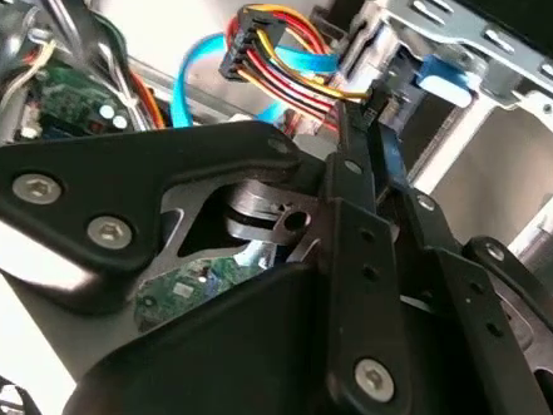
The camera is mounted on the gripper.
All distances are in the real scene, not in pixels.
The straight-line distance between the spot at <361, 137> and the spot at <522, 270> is 2.1 inches.
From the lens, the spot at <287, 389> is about 2.7 inches away.
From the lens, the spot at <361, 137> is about 5.4 inches away.
